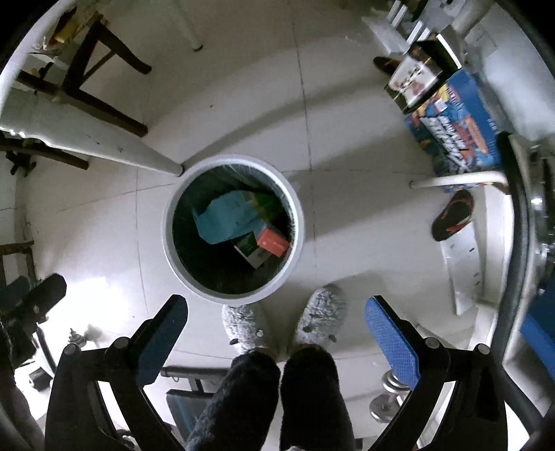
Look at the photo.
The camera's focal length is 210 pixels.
**Question:** What's the distance from my viewpoint to the orange-red box at (273,242)?
(A) 18.4 cm
(B) 36.4 cm
**Answer:** (B)

**Question:** So how far away from us is the teal paper bag at (225,217) in this picture?
(A) 87.1 cm
(B) 40.8 cm
(C) 396.4 cm
(D) 185.8 cm
**Answer:** (B)

**Question:** So how far away from us is the sandal at (453,215) in this picture?
(A) 50.9 cm
(B) 88.2 cm
**Answer:** (A)

**Question:** Distance of point (229,345) from the lens?
(A) 113.3 cm
(B) 398.0 cm
(C) 212.4 cm
(D) 60.5 cm
**Answer:** (D)

**Question:** Camera distance of point (418,200)?
(A) 27.0 cm
(B) 53.8 cm
**Answer:** (B)

**Question:** How far is point (274,66) from me, looking through this camera?
(A) 111.7 cm
(B) 26.5 cm
(C) 54.4 cm
(D) 229.2 cm
**Answer:** (C)

**Question:** How far away from the viewer does point (232,185) sit?
(A) 42.1 cm
(B) 59.5 cm
(C) 29.7 cm
(D) 21.0 cm
**Answer:** (A)

